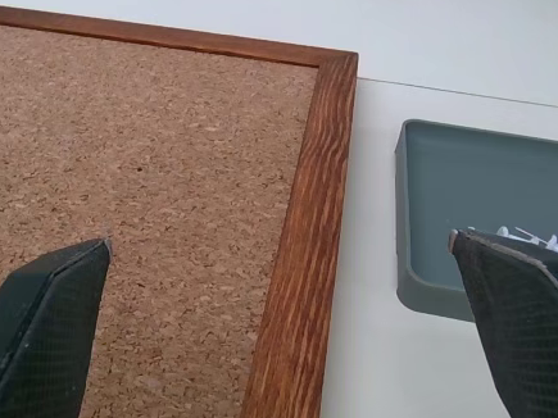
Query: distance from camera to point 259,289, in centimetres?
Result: 14.6
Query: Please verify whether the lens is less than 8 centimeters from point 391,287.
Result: no
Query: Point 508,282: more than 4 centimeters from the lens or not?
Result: yes
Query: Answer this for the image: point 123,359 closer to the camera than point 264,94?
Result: yes
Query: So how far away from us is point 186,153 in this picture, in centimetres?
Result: 18.9
